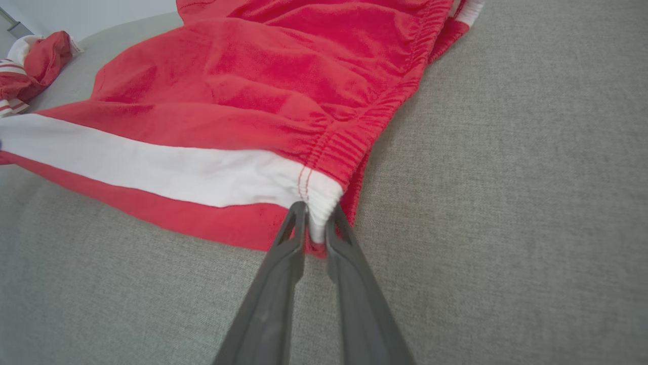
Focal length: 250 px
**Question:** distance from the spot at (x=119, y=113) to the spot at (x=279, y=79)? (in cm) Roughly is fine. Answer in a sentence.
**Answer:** The distance is about 12 centimetres.

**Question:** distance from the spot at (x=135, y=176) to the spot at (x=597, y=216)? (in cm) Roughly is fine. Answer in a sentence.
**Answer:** The distance is about 25 centimetres.

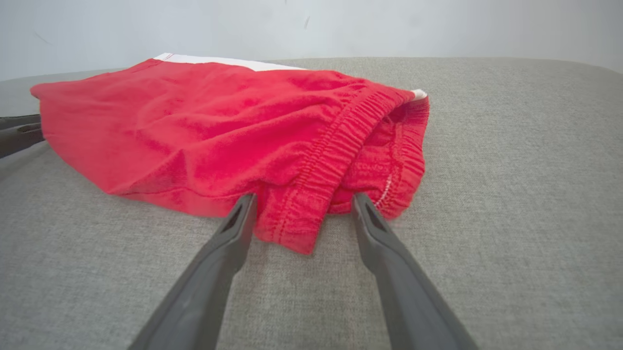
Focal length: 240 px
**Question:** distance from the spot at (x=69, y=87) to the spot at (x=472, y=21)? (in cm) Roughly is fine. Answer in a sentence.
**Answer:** The distance is about 54 centimetres.

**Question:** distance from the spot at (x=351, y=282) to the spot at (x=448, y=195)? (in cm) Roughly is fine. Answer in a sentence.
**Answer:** The distance is about 7 centimetres.

